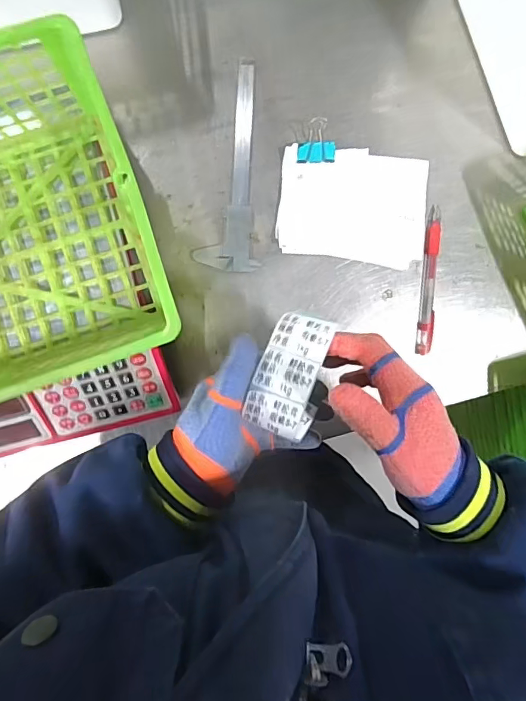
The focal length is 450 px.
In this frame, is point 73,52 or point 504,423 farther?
point 504,423

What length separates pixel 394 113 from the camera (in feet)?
1.608

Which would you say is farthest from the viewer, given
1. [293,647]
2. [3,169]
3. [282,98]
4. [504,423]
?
[504,423]

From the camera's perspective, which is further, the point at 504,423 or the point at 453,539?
the point at 504,423

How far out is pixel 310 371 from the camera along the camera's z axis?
31.3cm

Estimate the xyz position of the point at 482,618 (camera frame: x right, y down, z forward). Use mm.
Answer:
(97, 118, 206)

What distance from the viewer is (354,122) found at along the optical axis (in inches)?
19.15

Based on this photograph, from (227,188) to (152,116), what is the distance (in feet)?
0.369

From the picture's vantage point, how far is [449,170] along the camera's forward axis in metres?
0.496

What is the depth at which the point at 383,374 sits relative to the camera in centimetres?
29.8

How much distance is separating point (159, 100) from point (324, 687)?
20.49 inches

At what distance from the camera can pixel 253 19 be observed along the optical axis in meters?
0.475

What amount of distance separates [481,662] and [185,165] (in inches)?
18.72

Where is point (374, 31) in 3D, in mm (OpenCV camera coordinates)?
(120, -346, 486)

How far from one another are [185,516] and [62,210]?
269 millimetres

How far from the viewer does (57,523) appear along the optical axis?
277 mm

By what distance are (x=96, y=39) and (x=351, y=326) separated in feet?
1.348

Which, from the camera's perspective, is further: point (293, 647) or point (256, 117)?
point (256, 117)

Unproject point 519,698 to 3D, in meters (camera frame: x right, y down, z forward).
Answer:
(0.094, 0.128, 0.172)

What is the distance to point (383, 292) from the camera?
502 mm

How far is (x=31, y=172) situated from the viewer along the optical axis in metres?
0.373

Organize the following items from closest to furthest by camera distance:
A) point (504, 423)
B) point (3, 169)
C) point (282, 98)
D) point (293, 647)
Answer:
point (293, 647)
point (3, 169)
point (282, 98)
point (504, 423)

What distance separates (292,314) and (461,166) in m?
0.311
